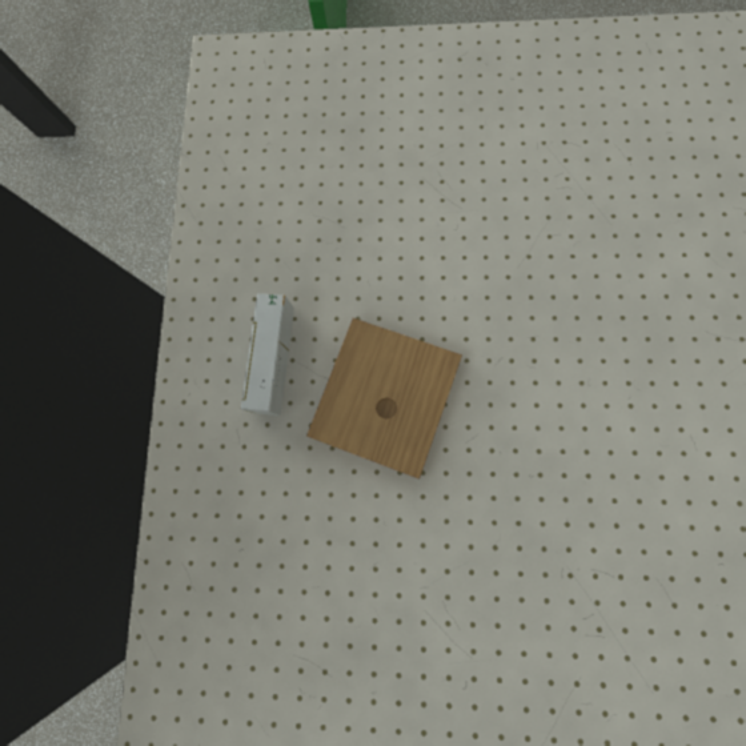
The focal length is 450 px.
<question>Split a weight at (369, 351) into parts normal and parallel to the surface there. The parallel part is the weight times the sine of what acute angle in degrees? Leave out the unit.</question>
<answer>0</answer>
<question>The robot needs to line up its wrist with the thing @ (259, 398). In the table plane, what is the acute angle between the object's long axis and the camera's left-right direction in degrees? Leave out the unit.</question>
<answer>85</answer>
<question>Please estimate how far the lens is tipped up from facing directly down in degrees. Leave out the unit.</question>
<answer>11</answer>
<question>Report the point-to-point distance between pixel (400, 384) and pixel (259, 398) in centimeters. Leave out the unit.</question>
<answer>9</answer>
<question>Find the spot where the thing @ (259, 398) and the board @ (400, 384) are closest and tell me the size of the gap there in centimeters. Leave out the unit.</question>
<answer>2</answer>
